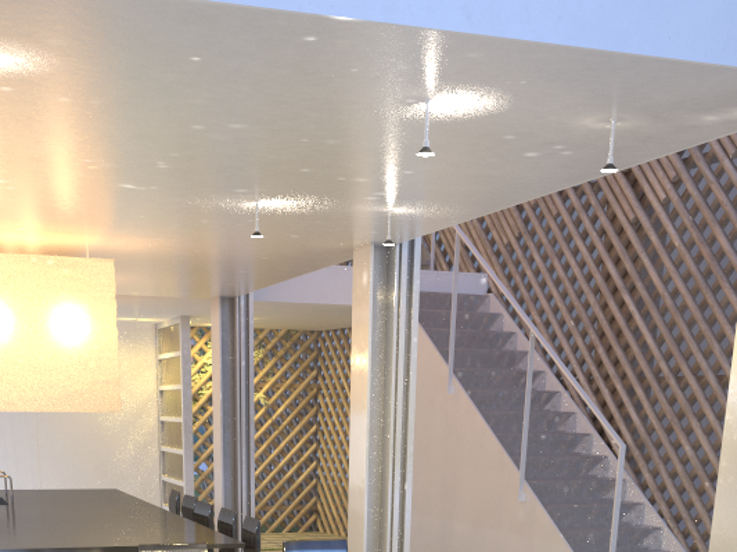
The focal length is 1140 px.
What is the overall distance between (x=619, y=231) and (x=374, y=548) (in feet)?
7.10

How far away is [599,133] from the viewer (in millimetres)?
2311

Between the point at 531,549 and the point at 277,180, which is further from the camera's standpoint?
the point at 531,549

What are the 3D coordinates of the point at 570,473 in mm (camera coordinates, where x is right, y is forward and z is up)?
(847, 4933, -759)

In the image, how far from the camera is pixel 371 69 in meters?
1.93

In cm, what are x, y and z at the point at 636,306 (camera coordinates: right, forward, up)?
(108, 508, -12)

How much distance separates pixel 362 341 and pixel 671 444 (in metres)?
1.67

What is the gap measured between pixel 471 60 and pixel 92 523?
106 inches

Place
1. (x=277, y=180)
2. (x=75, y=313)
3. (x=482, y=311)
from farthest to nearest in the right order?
1. (x=482, y=311)
2. (x=75, y=313)
3. (x=277, y=180)

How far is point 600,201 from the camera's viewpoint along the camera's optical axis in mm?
5451

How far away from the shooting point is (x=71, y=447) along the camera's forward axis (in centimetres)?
699

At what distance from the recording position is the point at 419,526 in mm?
5356

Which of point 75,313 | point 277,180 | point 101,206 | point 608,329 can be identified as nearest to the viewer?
point 277,180

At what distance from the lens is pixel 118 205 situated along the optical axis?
3099 mm

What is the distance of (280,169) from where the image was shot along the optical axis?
2.65 meters

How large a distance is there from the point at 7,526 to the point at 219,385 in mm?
1600

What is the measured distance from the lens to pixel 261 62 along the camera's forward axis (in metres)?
1.89

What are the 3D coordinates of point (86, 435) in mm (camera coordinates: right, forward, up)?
(-1667, 7028, -850)

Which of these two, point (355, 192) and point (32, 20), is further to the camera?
point (355, 192)

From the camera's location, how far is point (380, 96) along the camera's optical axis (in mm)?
2071

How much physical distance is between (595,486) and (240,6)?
3533 mm

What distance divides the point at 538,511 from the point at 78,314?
1.95 metres

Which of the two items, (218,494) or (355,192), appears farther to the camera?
(218,494)
